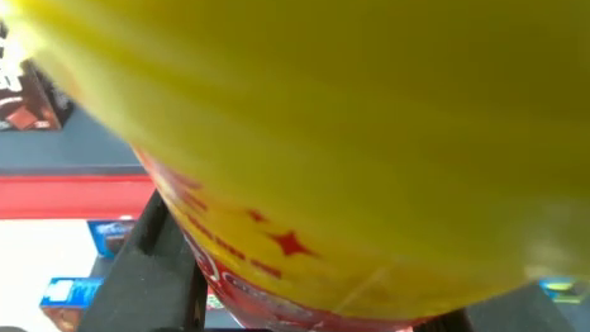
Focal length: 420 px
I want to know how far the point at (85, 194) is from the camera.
13.6 in
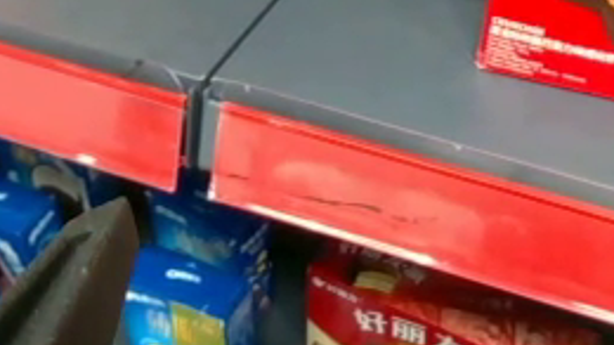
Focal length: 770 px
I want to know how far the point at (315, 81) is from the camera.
12.8 in
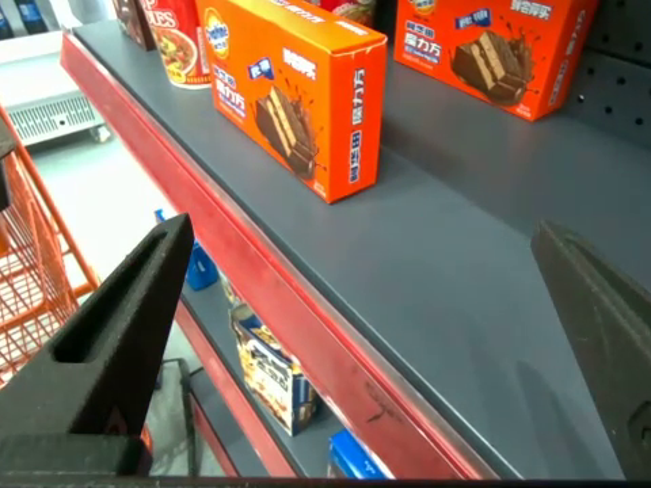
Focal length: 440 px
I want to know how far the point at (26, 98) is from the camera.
60.8 in
